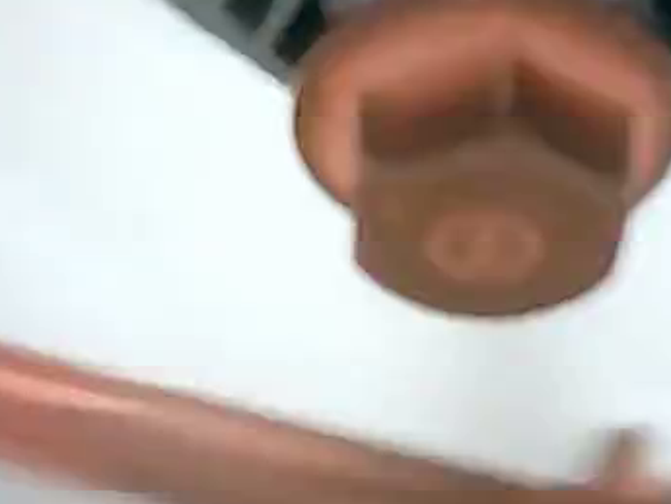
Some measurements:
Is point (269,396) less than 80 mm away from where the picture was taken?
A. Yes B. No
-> B
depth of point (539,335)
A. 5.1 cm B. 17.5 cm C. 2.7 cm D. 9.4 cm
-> B
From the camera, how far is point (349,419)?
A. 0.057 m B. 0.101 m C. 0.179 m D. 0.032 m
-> C
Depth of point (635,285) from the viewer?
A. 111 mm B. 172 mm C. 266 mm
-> B
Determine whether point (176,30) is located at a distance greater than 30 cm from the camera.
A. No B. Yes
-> A
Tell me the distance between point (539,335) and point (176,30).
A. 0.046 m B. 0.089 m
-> B
